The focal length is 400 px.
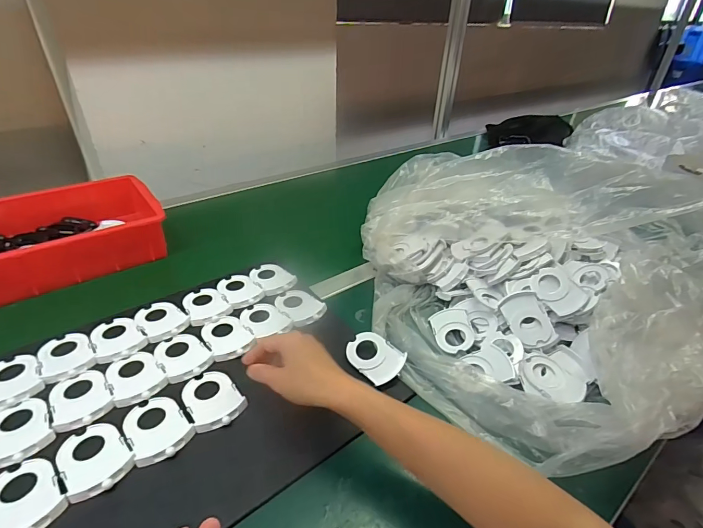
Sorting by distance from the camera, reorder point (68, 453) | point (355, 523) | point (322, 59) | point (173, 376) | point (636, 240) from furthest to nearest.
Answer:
point (322, 59)
point (636, 240)
point (173, 376)
point (68, 453)
point (355, 523)

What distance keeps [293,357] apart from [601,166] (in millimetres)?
591

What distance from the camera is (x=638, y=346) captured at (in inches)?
18.33

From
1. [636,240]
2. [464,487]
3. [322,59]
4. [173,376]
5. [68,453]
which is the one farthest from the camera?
[322,59]

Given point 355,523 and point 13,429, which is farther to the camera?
point 13,429

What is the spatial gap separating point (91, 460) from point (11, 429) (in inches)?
4.16

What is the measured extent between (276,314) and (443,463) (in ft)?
1.097

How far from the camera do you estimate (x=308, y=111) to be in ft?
4.420

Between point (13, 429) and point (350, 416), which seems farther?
point (13, 429)

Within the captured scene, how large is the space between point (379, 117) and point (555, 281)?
1.829 m

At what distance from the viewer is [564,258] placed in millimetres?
627

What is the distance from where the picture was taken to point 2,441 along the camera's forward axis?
433 mm

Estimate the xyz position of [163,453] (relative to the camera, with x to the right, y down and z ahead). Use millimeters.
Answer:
(-192, 195, 423)

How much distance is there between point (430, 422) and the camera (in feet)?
1.193

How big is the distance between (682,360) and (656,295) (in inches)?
3.24

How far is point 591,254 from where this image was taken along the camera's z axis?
643mm

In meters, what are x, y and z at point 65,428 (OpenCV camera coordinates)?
(-0.307, 0.177, 0.449)

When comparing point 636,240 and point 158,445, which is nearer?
point 158,445

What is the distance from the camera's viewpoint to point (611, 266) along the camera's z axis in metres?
0.614

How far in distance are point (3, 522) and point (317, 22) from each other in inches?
52.26

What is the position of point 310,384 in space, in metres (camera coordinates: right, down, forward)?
(-0.040, 0.122, 0.408)

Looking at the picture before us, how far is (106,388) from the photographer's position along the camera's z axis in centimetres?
49.0

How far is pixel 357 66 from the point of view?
2101mm
